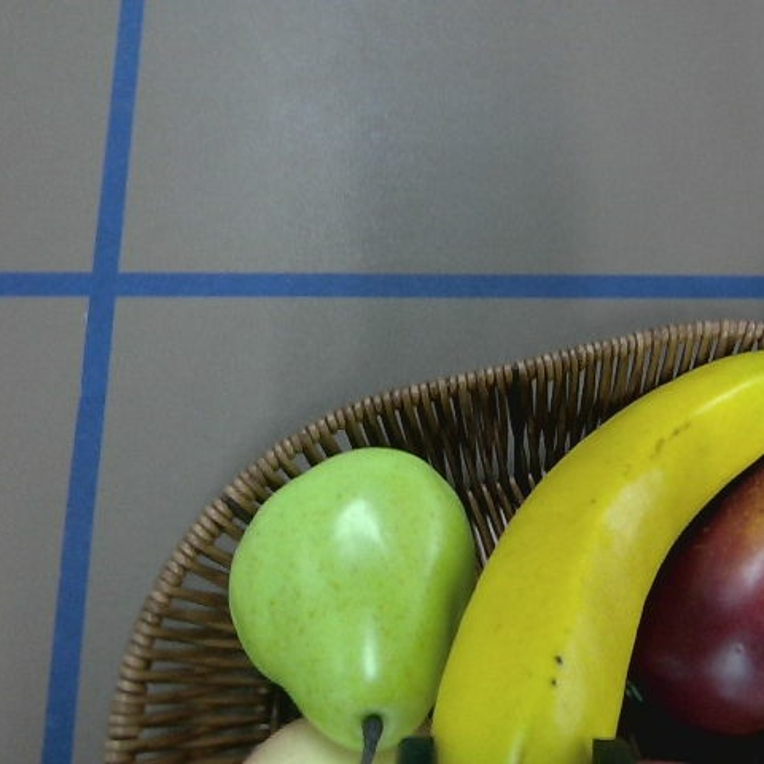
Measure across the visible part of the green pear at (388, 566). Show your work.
Actual size ≈ 7.1 cm
Opposite edges: (275, 680), (457, 498)
Size in pixels = √((457 − 275)² + (680 − 498)²) = 257 px
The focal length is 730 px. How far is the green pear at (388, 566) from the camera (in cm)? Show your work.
Distance = focal length × actual size ÷ size in pixels = 730 × 7.1 ÷ 257 = 20.2 cm
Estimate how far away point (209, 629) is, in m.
0.234
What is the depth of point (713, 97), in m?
0.327
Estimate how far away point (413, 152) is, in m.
0.311
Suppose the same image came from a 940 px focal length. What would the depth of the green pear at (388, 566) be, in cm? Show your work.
Distance = focal length × actual size ÷ size in pixels = 940 × 7.1 ÷ 257 = 26.0 cm
